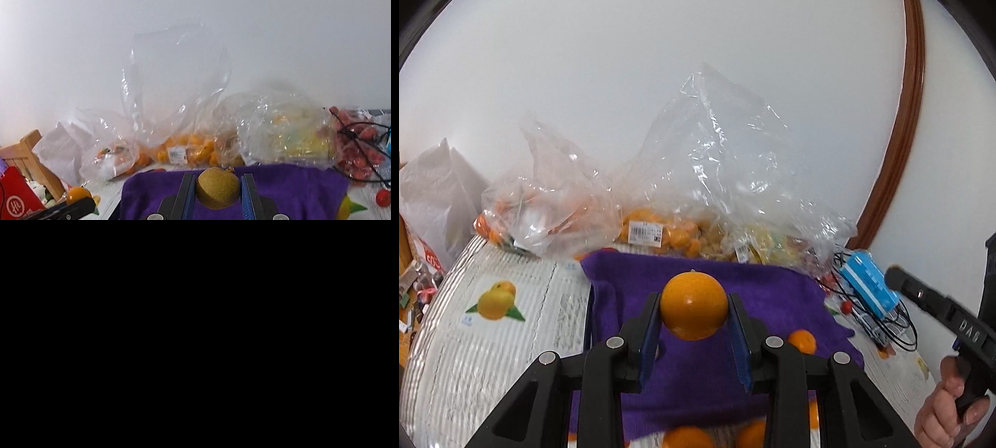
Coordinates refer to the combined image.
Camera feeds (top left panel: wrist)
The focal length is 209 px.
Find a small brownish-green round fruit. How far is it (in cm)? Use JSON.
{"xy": [219, 193], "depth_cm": 10.7}
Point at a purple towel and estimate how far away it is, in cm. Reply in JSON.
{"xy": [298, 194], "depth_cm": 29.2}
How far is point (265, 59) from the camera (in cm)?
43.3
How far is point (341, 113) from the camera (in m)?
0.384
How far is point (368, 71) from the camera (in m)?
0.381
